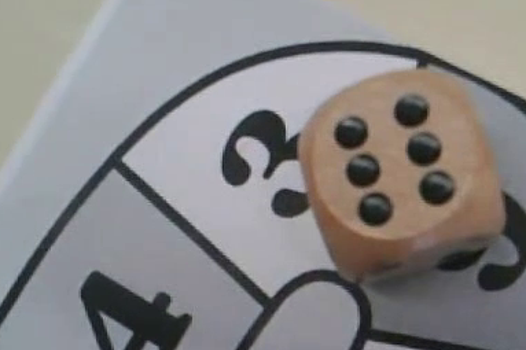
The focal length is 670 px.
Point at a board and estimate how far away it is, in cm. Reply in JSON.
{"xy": [136, 321], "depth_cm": 14.0}
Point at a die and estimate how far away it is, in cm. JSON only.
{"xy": [394, 151], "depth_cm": 10.6}
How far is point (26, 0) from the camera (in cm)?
15.4
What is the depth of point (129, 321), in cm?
14.0
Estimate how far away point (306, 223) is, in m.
0.137
